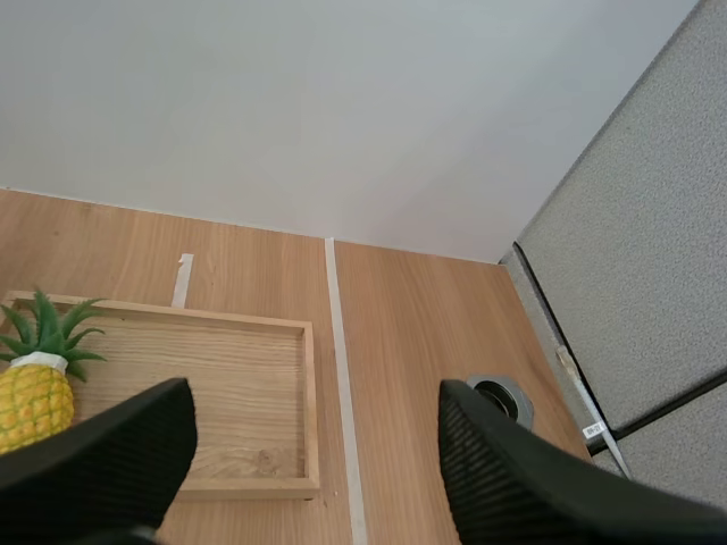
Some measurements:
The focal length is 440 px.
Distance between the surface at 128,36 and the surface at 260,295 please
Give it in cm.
around 26.2 centimetres
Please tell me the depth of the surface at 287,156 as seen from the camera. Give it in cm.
around 47.2 centimetres
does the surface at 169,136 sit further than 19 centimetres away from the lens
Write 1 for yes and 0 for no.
1
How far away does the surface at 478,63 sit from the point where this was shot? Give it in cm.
around 42.1 centimetres
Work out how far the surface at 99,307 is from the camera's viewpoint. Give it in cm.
around 38.4 centimetres
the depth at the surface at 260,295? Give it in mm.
around 475 millimetres
